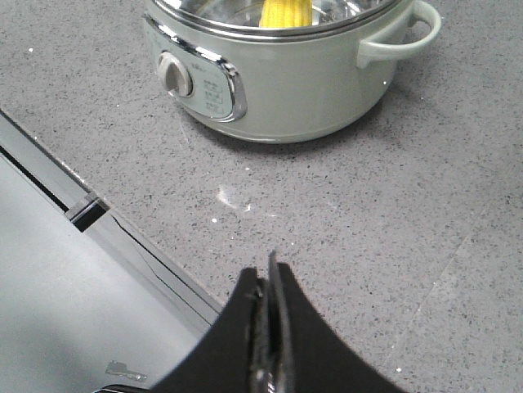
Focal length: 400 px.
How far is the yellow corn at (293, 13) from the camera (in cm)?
37.6
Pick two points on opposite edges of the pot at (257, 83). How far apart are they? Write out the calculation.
Actual size ~ 21.1 cm
Edges: (156, 71), (394, 71)
Apparent size = 394 - 156 = 238 px
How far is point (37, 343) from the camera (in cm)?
106.8
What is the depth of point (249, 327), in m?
0.08
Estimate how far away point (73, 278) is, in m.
1.16
